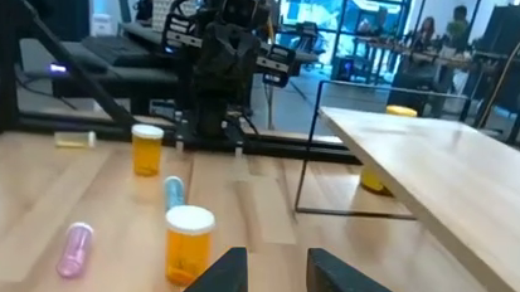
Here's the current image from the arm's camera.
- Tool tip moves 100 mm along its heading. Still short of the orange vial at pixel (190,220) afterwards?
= Yes
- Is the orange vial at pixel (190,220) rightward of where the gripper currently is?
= No
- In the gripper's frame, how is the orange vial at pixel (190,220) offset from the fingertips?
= Left 59 mm, down 100 mm and forward 243 mm
